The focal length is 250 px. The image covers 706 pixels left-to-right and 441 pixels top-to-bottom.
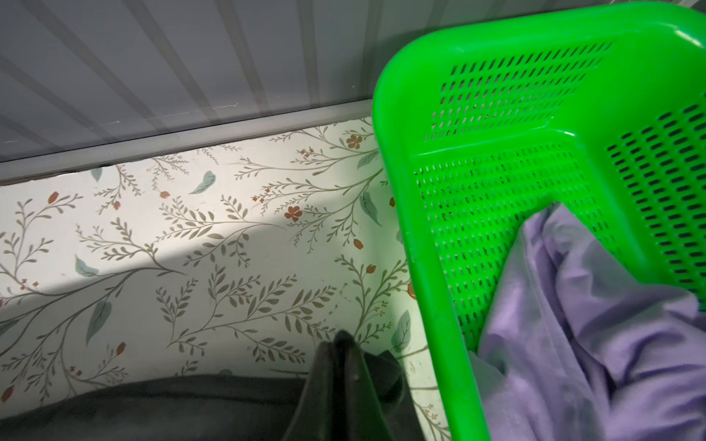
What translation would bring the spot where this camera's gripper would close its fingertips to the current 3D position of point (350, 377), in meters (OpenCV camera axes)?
(0.004, -0.005, -0.021)

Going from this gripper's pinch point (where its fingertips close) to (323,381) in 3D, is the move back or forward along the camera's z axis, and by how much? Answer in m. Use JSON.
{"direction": "back", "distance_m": 0.024}

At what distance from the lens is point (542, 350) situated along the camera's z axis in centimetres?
17.3

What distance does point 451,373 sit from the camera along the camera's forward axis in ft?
0.370

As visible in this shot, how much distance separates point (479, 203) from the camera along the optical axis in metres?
0.232

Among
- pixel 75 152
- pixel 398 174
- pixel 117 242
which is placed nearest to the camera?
pixel 398 174

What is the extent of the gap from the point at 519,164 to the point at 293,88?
9.42 inches

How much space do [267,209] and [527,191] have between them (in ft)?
0.814

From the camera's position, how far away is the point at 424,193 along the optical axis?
0.235 meters

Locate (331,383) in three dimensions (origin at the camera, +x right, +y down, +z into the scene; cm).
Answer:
(-0.3, 4.6, 7.2)

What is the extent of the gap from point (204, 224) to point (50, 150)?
205mm

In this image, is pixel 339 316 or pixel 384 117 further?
pixel 339 316

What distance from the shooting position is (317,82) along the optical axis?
0.840 ft

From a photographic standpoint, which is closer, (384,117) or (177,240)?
(384,117)

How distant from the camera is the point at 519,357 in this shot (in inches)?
6.79

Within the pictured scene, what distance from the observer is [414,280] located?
0.420 ft

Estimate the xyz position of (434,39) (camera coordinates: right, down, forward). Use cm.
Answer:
(6.3, -11.0, 16.6)

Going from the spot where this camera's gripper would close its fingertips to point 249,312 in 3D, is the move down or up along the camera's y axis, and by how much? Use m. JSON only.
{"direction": "down", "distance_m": 0.027}

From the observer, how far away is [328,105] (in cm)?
28.9

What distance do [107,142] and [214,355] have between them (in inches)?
9.82

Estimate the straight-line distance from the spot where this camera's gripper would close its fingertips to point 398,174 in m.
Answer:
0.095

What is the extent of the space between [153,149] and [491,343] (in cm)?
35.3

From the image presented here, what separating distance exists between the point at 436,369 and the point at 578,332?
145 millimetres

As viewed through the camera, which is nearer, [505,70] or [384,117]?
[384,117]

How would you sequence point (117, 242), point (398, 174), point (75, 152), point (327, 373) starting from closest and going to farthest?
point (327, 373), point (398, 174), point (117, 242), point (75, 152)

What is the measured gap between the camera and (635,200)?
223mm

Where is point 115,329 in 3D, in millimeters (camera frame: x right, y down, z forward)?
(-186, 89, 204)
